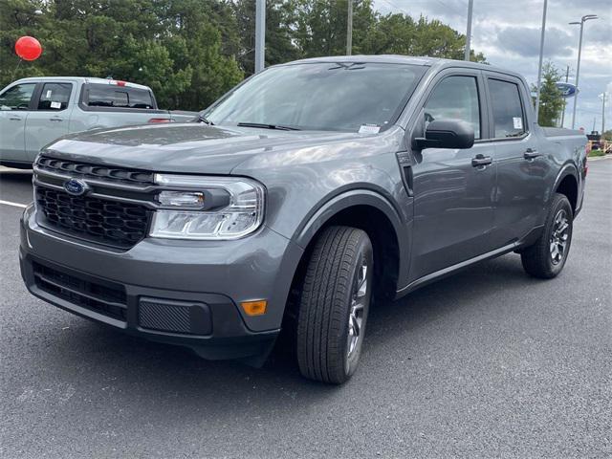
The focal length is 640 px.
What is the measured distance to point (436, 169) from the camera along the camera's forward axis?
3844 mm

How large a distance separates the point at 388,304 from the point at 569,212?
2199mm

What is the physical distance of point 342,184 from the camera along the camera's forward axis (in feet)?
10.3

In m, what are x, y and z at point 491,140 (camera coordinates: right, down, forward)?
(1.34, -0.64, 4.60)

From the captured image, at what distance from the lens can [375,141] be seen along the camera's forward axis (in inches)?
138

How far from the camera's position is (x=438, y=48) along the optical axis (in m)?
66.0

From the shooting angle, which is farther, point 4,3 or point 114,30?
point 114,30

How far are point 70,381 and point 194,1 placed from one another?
164ft

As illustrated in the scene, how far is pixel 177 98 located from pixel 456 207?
40966 millimetres

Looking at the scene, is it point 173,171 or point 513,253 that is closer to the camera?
point 173,171

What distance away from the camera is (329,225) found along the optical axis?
10.8ft

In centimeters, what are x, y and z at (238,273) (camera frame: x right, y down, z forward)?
(-28, 19, 269)

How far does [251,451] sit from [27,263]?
1.56 metres

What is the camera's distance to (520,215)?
4977 mm

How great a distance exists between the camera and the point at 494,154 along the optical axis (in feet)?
14.8

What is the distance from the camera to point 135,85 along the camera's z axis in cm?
1130

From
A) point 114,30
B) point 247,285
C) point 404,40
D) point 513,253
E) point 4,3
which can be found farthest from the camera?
point 404,40

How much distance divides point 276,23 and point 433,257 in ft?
190

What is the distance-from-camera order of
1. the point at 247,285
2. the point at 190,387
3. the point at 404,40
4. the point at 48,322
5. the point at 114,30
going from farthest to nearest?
the point at 404,40 > the point at 114,30 > the point at 48,322 > the point at 190,387 > the point at 247,285

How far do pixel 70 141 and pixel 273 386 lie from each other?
1631mm

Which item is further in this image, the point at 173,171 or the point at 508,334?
the point at 508,334

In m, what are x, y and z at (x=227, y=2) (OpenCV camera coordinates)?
(-7.26, -20.89, 58.88)

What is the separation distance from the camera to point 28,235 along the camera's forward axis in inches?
129
